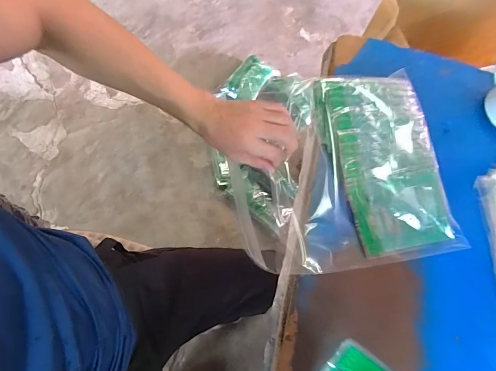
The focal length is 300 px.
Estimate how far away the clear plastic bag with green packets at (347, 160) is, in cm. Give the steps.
Edge pixels: (229, 175), (441, 176)
Real size ~ 31.6 cm
Size in pixels = sqrt((441 - 229)**2 + (176 - 175)**2) = 212 px
Distance = focal length * real size / size in pixels = 300 * 31.6 / 212 = 44.7 cm
